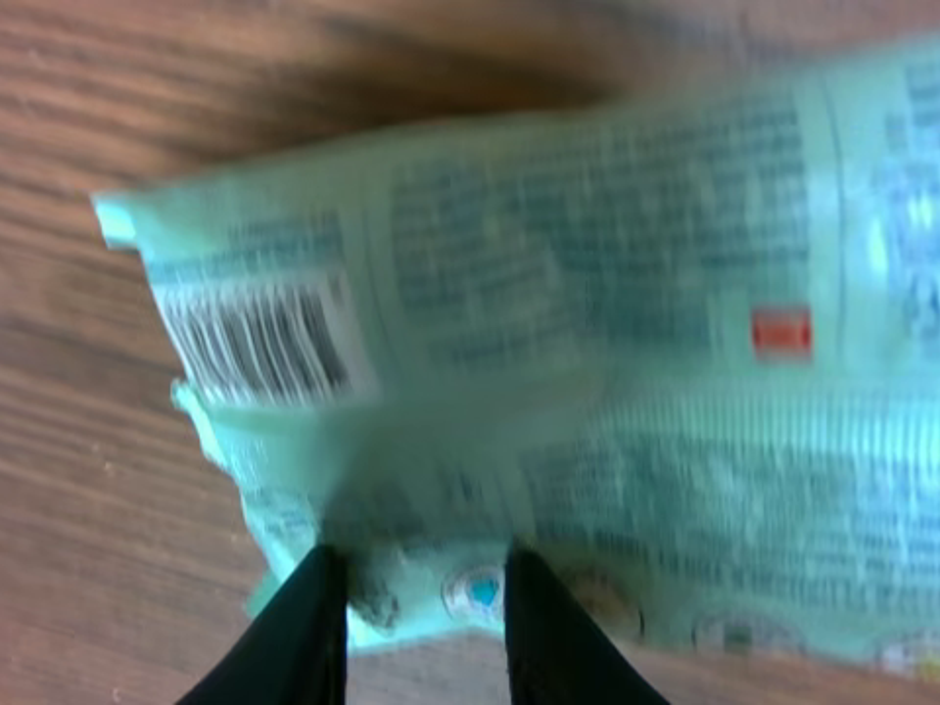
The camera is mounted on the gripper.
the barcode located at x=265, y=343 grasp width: 1.6 cm
